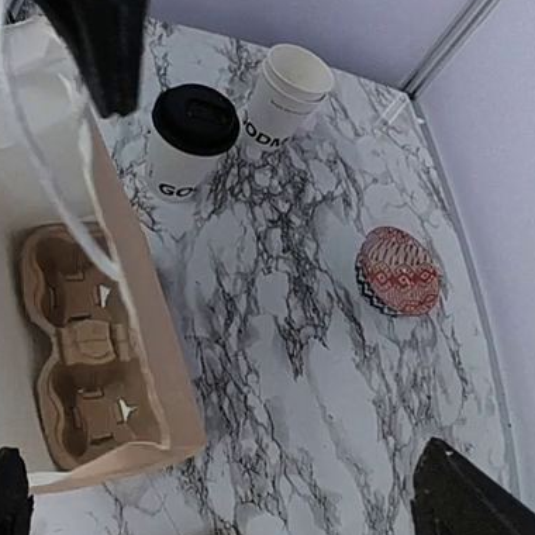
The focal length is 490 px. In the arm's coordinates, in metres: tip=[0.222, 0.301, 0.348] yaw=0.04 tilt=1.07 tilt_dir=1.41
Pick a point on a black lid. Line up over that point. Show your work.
Black lid: at (196, 121)
Where the gripper would land: (82, 500)
Offset right in the picture ≈ 0.057 m
Offset up in the picture ≈ 0.335 m
Picture right, in the arm's axes = (cos(yaw), sin(yaw)) = (cos(0.04), sin(0.04)) = (0.999, 0.040)
Picture up, in the arm's axes = (-sin(yaw), cos(yaw)) = (-0.040, 0.999)
Move = offset right × picture right + offset up × picture up = 0.057 × (0.999, 0.040) + 0.335 × (-0.040, 0.999) = (0.044, 0.337) m
Target = tip + move = (0.222, 0.301) + (0.044, 0.337) = (0.266, 0.638) m
Length of the move = √(0.044² + 0.337²) = 0.340 m
Lined up to begin with (within 0.02 m)? 0.340 ≥ 0.02, so no
